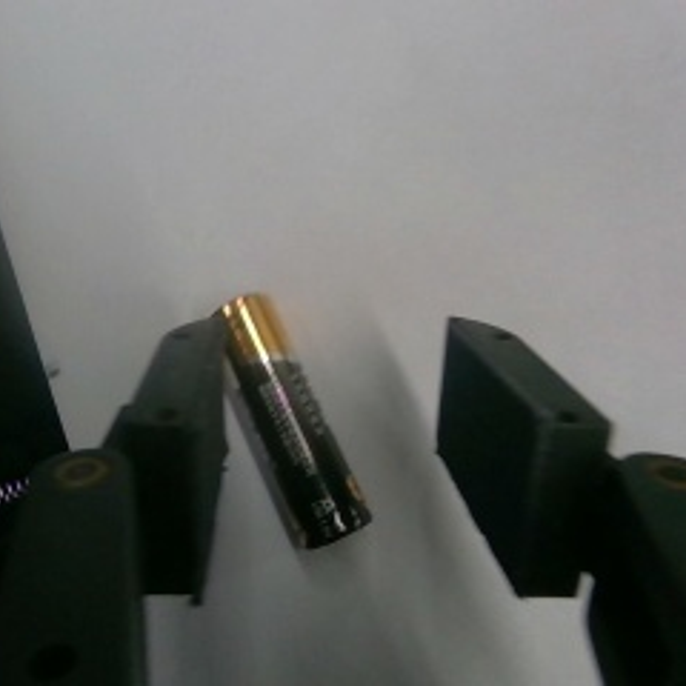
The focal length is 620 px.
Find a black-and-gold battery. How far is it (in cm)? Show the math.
Position in the image: (312, 484)
Endpoints: (226, 303), (338, 538)
Size in the image = √((338 - 226)² + (538 - 303)²) = 260 px
Physical size ≈ 5.0 cm
Depth = focal length · physical size / size in the image = 620 · 5.0 / 260 = 11.9 cm
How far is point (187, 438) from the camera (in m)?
0.072
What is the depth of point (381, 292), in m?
0.133
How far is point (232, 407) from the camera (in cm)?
13.0
